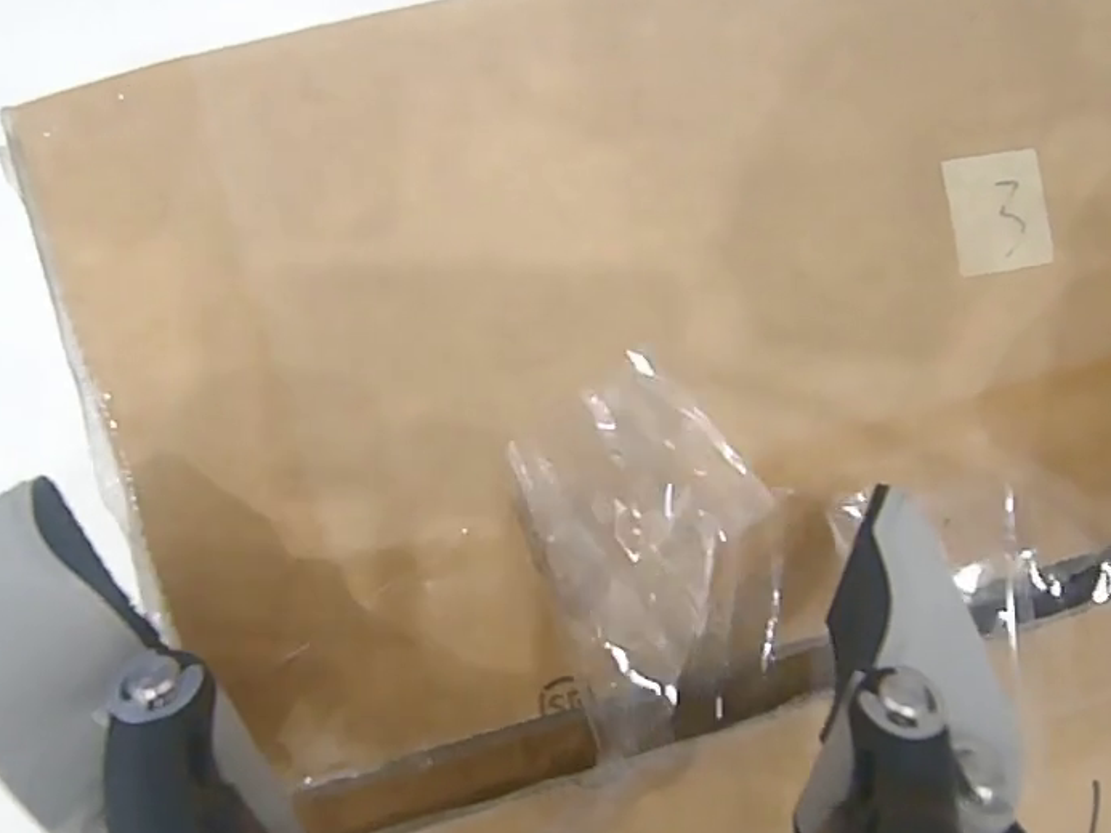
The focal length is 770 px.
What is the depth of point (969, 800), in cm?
7.8
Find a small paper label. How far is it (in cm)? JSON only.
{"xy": [997, 212], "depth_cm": 12.8}
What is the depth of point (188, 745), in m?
0.075
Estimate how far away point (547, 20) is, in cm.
11.7
